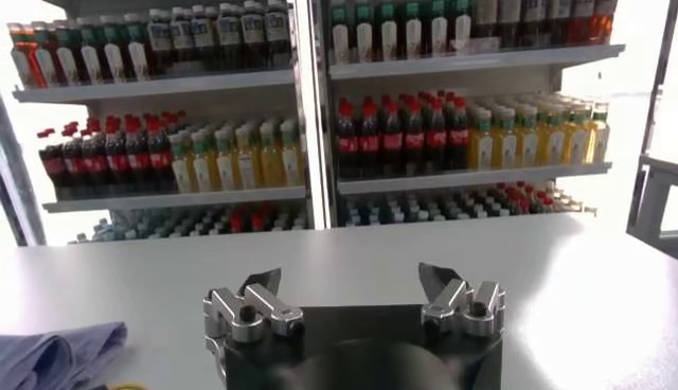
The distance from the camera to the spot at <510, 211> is 1.185 m.
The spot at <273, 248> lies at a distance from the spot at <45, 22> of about 1.130 m.
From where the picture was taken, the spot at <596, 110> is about 1.086 m away.
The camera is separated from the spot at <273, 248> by 0.553 m.
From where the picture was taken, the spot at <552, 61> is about 1.041 m away.
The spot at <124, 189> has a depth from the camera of 1.163 m.
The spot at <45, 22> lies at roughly 1.058 m from the camera.
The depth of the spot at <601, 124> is 1.085 m.
